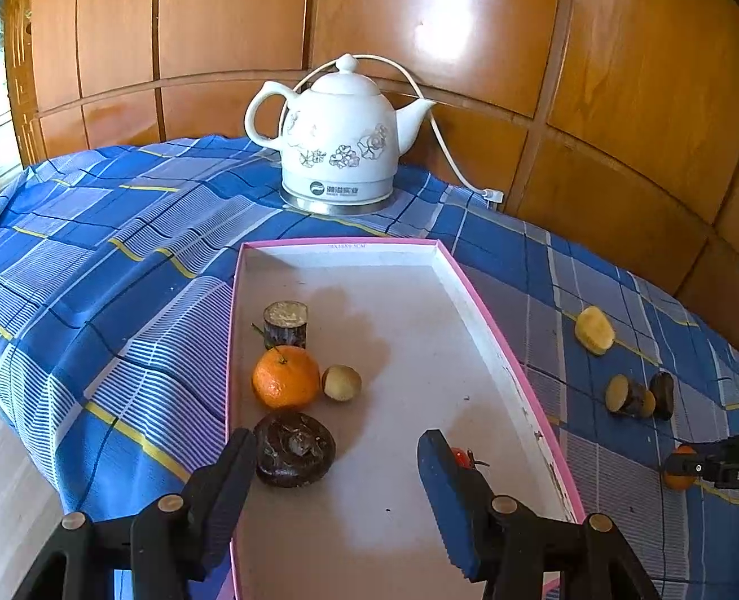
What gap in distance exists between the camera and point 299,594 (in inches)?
4.71

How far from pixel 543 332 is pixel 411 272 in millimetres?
143

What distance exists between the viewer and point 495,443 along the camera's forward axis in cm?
20.4

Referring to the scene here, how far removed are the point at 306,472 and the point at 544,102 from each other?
0.56 meters

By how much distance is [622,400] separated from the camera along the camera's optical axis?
233 mm

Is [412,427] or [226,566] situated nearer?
[226,566]

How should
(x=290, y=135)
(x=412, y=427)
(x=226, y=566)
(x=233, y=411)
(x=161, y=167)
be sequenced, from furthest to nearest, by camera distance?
(x=161, y=167)
(x=290, y=135)
(x=412, y=427)
(x=233, y=411)
(x=226, y=566)

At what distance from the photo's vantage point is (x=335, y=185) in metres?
0.39

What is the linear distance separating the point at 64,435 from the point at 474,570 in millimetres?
245

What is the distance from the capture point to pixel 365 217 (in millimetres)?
411

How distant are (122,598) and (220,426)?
0.12 metres

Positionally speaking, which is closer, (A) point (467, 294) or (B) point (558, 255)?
(A) point (467, 294)

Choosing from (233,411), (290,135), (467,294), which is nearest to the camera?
(233,411)

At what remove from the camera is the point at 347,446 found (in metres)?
0.19

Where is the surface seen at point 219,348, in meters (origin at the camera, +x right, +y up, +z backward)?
(-0.103, -0.032, -0.221)

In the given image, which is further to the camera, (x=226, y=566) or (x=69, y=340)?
(x=69, y=340)

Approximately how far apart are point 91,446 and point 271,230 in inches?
10.84

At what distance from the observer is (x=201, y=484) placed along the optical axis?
7.2 cm

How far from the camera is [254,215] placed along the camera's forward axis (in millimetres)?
385

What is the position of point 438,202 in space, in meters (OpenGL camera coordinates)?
(0.102, 0.145, -0.491)

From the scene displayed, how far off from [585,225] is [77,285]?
0.70 meters

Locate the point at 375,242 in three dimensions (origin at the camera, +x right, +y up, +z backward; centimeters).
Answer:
(0.6, 5.3, -31.9)

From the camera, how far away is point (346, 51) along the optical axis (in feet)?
1.51
